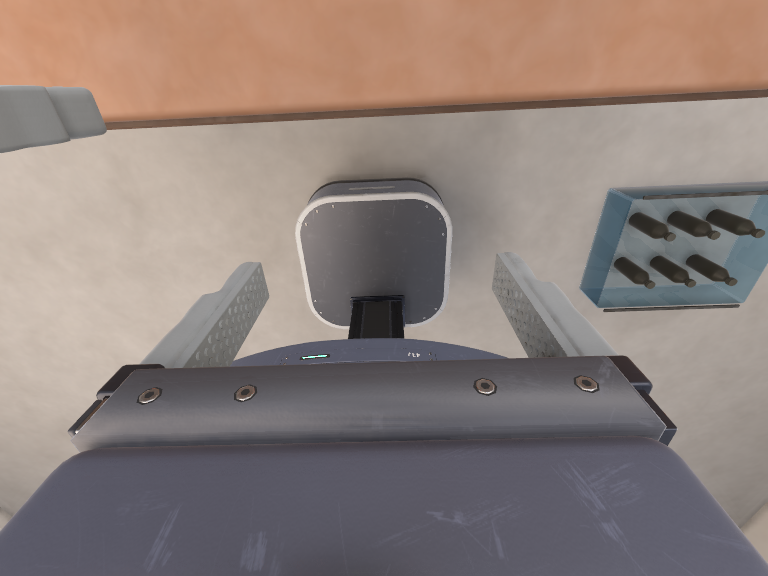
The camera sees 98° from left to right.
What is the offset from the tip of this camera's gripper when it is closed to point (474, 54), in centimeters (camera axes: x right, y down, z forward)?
(8.1, -19.6, 12.6)

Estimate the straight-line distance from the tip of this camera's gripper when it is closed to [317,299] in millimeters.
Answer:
993

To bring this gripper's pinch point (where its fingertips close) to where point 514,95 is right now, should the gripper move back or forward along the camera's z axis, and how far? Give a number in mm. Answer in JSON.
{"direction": "forward", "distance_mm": 143}

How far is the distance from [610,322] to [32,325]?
258.2 centimetres

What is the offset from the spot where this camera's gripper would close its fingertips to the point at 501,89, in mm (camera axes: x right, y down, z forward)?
(109, -173, 139)

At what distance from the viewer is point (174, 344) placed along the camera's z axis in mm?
106

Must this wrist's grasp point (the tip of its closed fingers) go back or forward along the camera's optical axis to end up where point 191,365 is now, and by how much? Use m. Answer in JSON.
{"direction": "back", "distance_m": 0.061}

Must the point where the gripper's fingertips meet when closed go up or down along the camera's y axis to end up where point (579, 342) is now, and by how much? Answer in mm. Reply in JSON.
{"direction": "down", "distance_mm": 22}

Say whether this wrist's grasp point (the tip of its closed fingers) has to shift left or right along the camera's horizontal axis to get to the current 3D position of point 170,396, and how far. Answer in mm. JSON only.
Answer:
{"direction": "left", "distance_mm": 43}

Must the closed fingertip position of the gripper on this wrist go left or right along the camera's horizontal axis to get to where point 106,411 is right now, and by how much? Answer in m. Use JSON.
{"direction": "left", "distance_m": 0.054}

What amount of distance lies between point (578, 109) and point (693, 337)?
3.984ft

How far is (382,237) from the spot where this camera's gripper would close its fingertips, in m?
0.865

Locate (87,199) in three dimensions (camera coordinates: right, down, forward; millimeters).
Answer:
(-1072, -320, 1213)

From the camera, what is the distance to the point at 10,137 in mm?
123

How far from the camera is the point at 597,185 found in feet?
3.876

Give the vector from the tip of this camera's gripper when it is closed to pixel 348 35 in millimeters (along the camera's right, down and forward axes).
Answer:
(-27, -207, 120)

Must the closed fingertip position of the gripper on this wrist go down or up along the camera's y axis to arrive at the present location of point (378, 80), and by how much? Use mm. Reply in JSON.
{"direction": "up", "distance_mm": 179}

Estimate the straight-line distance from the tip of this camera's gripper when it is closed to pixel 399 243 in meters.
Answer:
0.873

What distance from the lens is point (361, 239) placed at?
1.019m

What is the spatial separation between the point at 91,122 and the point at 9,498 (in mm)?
3496
